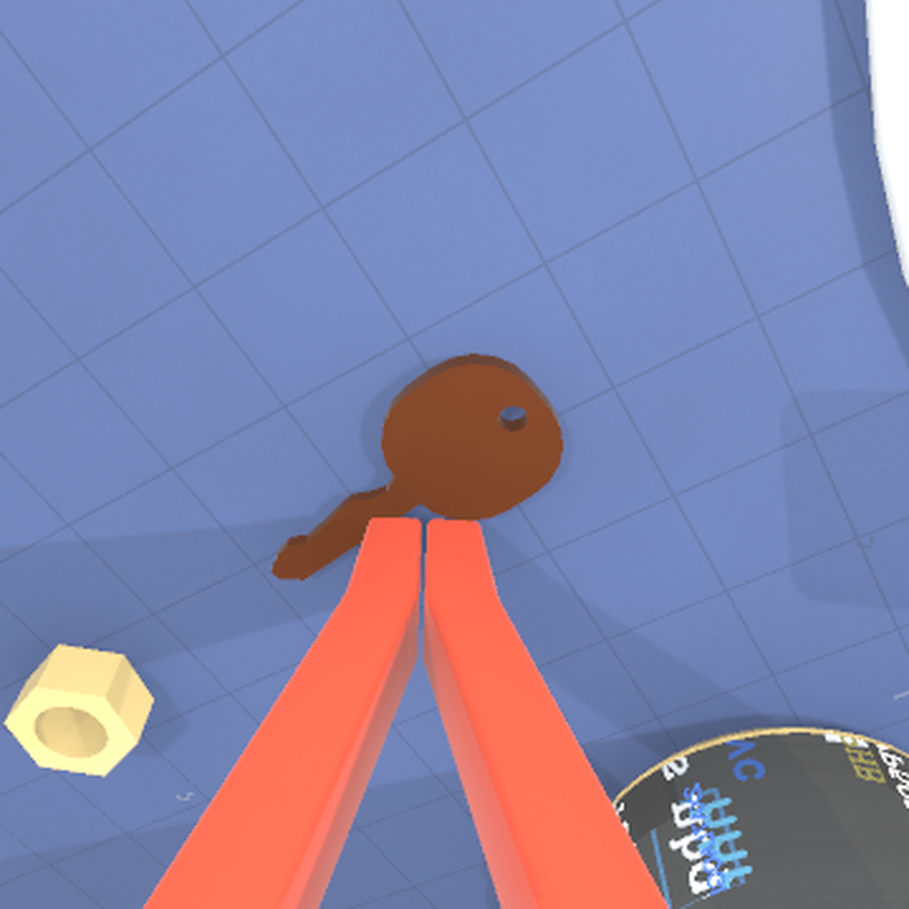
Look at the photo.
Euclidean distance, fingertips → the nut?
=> roughly 7.3 cm
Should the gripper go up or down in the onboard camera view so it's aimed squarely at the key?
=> up
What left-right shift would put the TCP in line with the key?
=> 0.3 cm to the right
